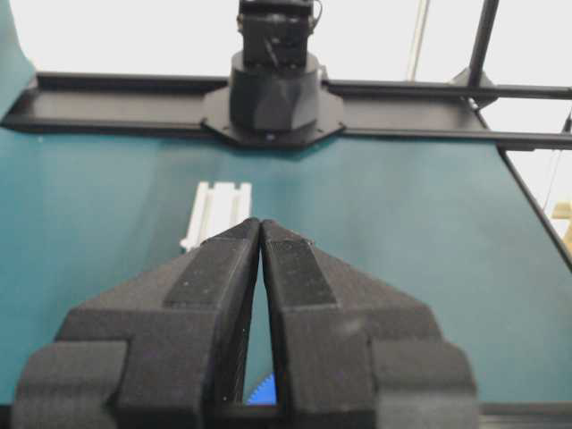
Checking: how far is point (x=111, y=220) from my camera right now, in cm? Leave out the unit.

66.8

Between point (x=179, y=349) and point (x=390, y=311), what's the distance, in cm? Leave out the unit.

3.4

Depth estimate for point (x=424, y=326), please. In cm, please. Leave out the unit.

9.1

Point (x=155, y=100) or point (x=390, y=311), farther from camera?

point (x=155, y=100)

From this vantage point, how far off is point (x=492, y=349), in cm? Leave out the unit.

50.2

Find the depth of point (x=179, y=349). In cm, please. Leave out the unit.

8.9

